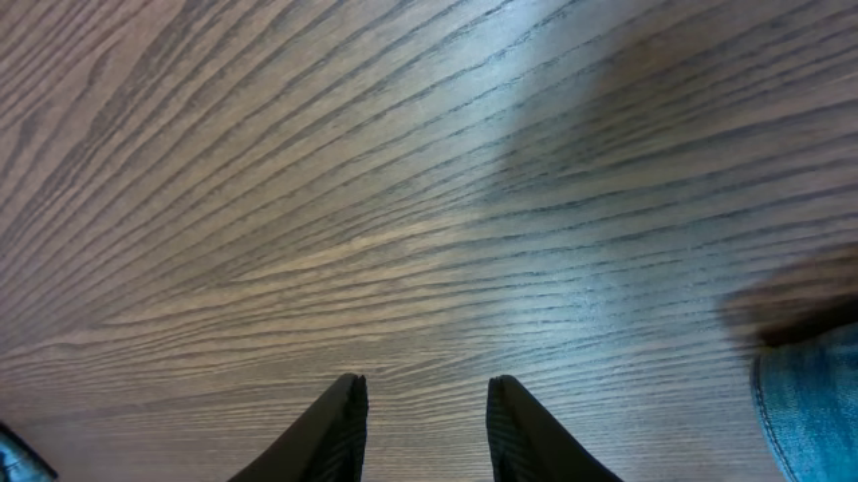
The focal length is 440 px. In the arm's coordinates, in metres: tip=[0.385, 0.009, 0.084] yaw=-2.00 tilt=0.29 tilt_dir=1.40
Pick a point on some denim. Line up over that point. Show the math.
Denim: pixel (806, 372)
Going straight down, the gripper lands at: (492, 219)
Error right in the picture ≈ 0.106 m
Error up in the picture ≈ -0.026 m
Picture right, in the arm's axes = (cos(yaw), sin(yaw)) = (cos(-2.00), sin(-2.00)) = (-0.416, -0.909)
Picture up, in the arm's axes = (-sin(yaw), cos(yaw)) = (0.909, -0.416)
Move = error right * picture right + error up * picture up = 0.106 * (-0.416, -0.909) + (-0.026) * (0.909, -0.416) = (-0.068, -0.086) m
Target = tip + move = (0.385, 0.009) + (-0.068, -0.086) = (0.317, -0.077) m
Length of the move = sqrt((-0.068)^2 + (-0.086)^2) = 0.110 m
Lined up before moving (within 0.02 m)? 0.110 >= 0.02, so no
